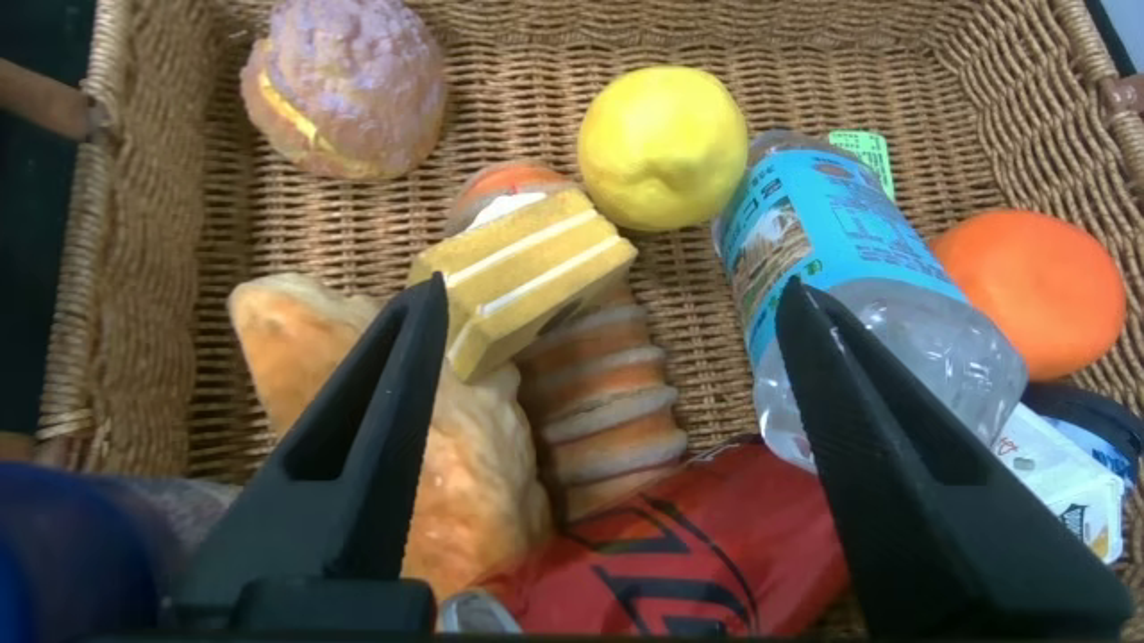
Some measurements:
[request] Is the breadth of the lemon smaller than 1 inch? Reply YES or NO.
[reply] NO
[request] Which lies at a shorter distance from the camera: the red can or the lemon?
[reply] the red can
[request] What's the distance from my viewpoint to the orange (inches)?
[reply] approximately 8.7 inches
